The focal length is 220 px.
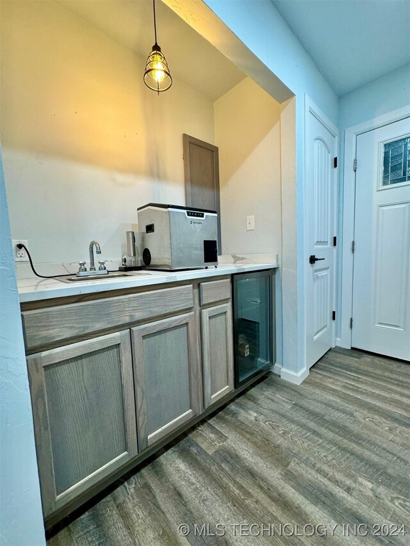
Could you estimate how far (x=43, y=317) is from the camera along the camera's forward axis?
73 centimetres

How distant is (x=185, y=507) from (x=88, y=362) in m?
0.69

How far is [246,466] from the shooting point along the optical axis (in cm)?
103

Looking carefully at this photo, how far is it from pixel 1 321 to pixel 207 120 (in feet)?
7.27

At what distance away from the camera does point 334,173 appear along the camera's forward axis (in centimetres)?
206

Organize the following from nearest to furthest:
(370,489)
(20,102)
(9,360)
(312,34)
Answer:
(9,360) → (370,489) → (20,102) → (312,34)

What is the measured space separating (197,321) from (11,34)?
175cm

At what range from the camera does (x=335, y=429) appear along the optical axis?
1.23 metres

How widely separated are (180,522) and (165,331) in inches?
27.3

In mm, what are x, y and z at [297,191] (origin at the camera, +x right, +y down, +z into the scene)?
(637, -560, 1548)

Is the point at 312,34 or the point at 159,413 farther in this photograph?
the point at 312,34

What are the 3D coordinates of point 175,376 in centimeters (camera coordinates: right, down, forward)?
(-15, 51, 111)

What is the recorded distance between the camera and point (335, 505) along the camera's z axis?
2.84 feet

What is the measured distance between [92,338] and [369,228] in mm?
2304

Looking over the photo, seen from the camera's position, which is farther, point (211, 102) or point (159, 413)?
point (211, 102)

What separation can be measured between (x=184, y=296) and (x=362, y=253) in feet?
5.98

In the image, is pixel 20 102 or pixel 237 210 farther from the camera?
pixel 237 210

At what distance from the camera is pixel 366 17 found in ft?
4.39

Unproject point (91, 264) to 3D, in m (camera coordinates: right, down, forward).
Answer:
(-0.65, -0.05, 1.29)

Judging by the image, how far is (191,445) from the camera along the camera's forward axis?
1.17 meters

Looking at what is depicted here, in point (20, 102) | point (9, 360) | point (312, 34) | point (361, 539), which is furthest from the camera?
point (312, 34)

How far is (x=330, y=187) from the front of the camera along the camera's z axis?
200cm

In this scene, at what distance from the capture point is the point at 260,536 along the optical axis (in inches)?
30.8
